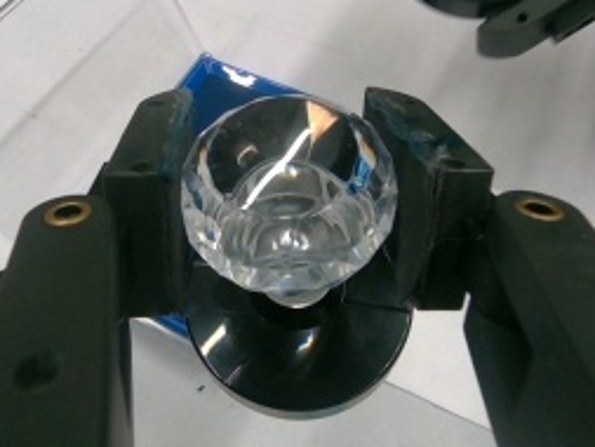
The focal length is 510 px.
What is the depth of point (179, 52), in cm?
28.3
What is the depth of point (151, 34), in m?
0.26
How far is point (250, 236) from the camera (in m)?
0.09
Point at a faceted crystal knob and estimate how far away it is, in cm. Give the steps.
Position in the image: (288, 168)
Opposite edges: (194, 149), (379, 241)
Size in the image = √((379 - 194)² + (241 - 149)²) = 207 px
Actual size ≈ 3.9 cm
Depth = focal length · actual size / size in the image = 510 · 3.9 / 207 = 9.6 cm
